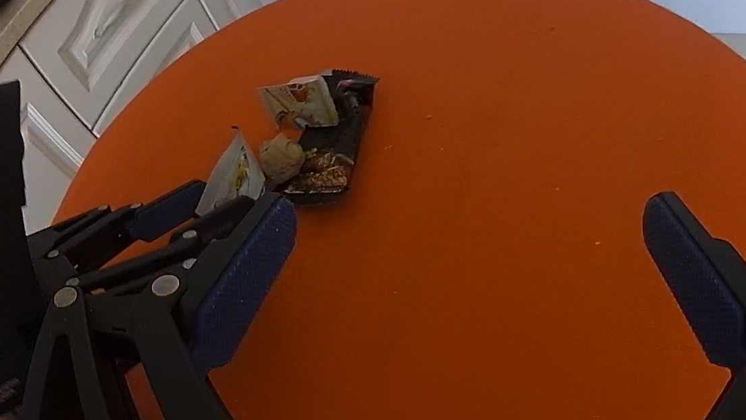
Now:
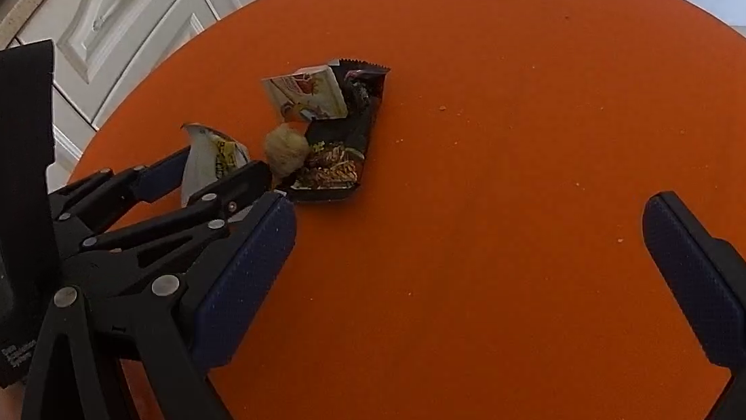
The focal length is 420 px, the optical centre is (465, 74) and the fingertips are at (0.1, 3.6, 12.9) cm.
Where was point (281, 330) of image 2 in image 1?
[275, 326]
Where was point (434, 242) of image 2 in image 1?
[419, 243]
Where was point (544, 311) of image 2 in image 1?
[525, 310]
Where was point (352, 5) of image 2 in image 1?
[344, 18]
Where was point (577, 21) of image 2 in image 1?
[559, 32]
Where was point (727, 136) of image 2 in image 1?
[704, 142]
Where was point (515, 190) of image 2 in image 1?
[497, 194]
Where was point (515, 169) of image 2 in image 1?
[497, 174]
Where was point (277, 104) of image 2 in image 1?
[272, 112]
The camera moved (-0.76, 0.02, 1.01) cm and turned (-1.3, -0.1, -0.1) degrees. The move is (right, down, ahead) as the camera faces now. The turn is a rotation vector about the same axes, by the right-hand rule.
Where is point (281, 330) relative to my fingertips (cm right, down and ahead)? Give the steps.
Same point in image 1: (275, 326)
Lens distortion: too large to triangulate
Estimated depth ≈ 15.0 cm
Right of the camera ≈ -8.3 cm
Down from the camera ≈ 11.5 cm
From the fingertips = (right, down, depth) - fingertips = (-8.3, 11.5, 15.0) - (0.1, 3.6, 12.9) = (-8.4, 7.9, 2.1) cm
Between the fingers? no
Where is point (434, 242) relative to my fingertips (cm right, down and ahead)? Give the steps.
Same point in image 1: (419, 243)
Lens distortion: too large to triangulate
Estimated depth ≈ 17.6 cm
Right of the camera ≈ -1.4 cm
Down from the camera ≈ 7.5 cm
From the fingertips = (right, down, depth) - fingertips = (-1.4, 7.5, 17.6) - (0.1, 3.6, 12.9) = (-1.5, 3.9, 4.7) cm
Between the fingers? no
